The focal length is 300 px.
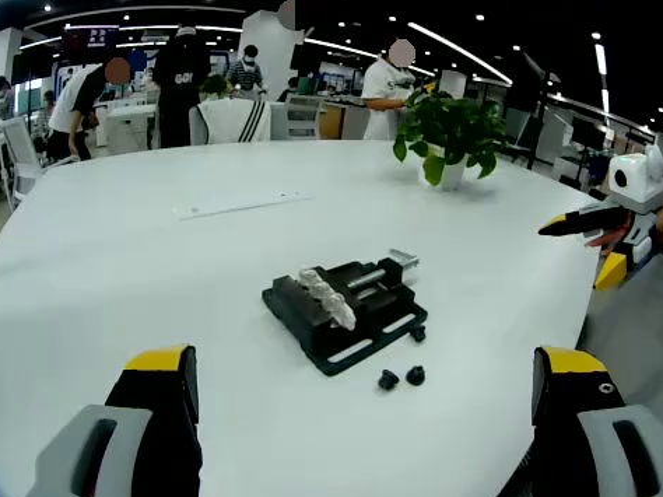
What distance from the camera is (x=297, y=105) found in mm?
3060

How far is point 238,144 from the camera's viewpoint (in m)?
1.051

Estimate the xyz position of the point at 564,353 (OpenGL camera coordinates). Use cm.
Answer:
(8.5, -4.2, -8.0)

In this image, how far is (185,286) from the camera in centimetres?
33.7

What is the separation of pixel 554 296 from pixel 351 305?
1.206 feet

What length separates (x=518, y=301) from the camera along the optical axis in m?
0.375

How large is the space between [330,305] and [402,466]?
0.159m

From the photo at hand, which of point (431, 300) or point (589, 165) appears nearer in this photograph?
point (431, 300)

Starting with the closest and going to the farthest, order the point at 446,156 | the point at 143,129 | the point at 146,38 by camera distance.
1. the point at 446,156
2. the point at 143,129
3. the point at 146,38

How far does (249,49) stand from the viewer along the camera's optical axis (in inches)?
133.71

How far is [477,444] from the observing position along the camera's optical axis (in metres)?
0.189

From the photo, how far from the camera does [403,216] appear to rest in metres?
0.613

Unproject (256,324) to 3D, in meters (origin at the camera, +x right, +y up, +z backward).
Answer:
(-0.081, -0.081, -0.304)

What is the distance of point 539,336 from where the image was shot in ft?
1.009

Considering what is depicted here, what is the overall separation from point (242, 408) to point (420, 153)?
2.546 feet

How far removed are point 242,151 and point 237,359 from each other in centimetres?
85.7

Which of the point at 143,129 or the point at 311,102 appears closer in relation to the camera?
the point at 143,129

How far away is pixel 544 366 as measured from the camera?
0.255 feet

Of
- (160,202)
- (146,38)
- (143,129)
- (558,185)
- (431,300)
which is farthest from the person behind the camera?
(146,38)

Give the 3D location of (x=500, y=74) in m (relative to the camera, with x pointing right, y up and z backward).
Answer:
(3.234, 3.364, -4.346)

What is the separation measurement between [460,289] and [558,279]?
243 millimetres

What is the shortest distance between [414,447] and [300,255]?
304 mm
